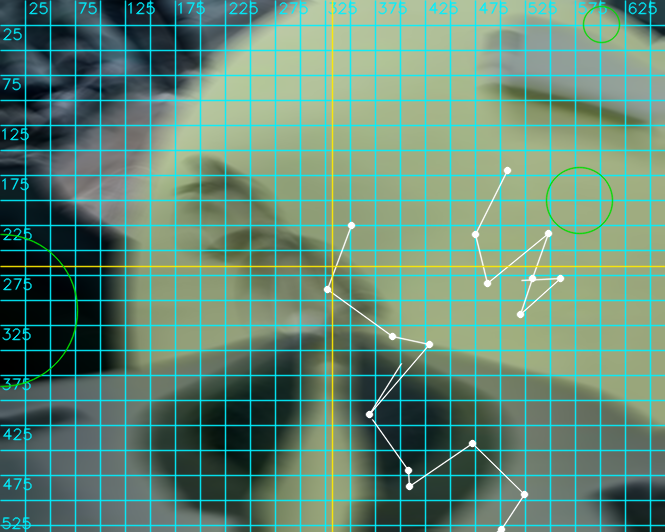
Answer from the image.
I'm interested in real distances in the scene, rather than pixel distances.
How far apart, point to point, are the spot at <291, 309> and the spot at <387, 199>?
about 8.3 centimetres
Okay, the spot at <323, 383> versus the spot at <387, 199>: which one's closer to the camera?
the spot at <323, 383>
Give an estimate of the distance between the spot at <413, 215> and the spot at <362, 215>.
about 3.0 centimetres
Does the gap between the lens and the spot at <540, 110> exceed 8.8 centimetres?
yep
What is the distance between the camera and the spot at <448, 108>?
about 16.7 centimetres
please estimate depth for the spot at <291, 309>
about 14.2 centimetres
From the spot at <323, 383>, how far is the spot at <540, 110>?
about 24.4 centimetres
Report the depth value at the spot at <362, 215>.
about 15.2 centimetres
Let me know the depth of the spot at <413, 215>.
about 14.8 centimetres
